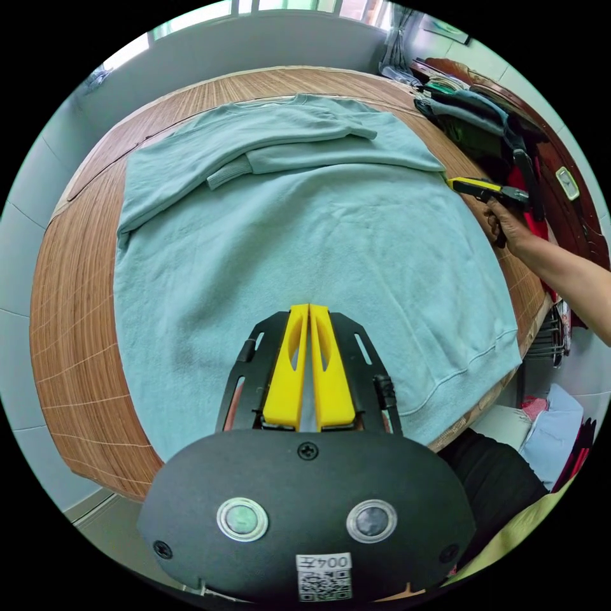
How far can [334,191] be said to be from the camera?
0.19 metres

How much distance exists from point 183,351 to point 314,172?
9.65 inches

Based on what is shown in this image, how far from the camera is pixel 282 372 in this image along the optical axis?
7.7cm

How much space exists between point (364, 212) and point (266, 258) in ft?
0.42

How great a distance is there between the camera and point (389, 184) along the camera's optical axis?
0.676 ft

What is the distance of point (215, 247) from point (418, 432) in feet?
0.94

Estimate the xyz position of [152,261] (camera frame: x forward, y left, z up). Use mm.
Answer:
(157, 181, 57)

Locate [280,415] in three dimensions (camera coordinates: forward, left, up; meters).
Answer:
(0.062, 0.010, -0.040)

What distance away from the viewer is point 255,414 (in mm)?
61

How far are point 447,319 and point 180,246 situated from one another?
0.32 m

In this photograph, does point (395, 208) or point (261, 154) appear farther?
point (395, 208)

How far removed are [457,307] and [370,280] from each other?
0.13 metres

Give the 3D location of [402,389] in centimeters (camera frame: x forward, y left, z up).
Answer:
(14.5, -8.9, -7.4)

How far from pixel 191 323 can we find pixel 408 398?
21.9cm

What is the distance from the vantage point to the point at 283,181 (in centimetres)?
17.9

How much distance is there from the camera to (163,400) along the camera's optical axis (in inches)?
5.08

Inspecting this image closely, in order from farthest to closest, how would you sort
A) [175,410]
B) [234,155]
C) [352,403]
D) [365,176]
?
[365,176] → [234,155] → [175,410] → [352,403]

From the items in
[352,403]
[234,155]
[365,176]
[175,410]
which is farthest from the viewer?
[365,176]

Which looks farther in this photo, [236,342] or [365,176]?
[365,176]

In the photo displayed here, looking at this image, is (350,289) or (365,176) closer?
(350,289)

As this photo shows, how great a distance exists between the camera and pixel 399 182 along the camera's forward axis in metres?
0.21

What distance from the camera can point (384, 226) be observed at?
0.619 feet

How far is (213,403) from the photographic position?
136mm
